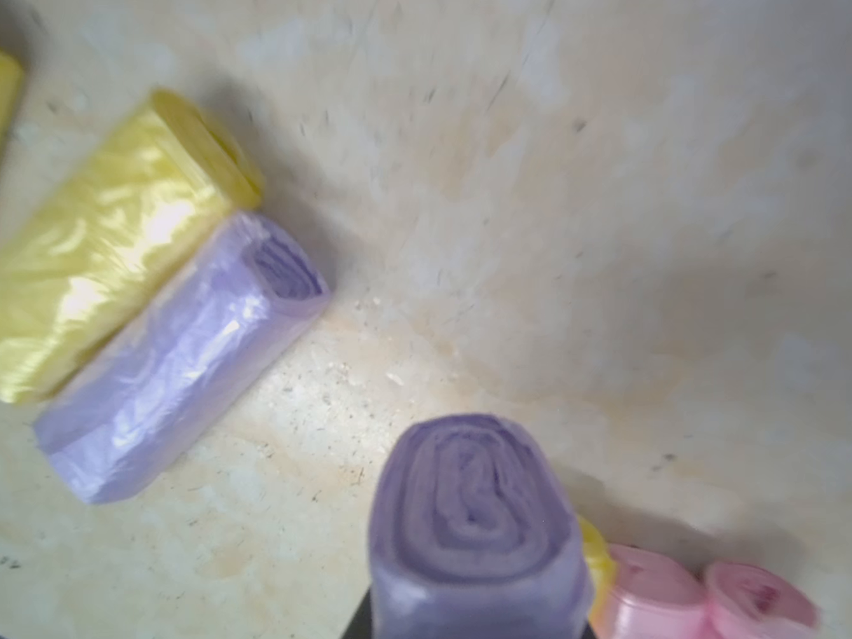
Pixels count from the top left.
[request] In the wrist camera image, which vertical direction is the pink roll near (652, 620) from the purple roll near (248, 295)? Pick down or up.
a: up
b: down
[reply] b
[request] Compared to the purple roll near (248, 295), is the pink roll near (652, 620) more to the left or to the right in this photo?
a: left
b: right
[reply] b
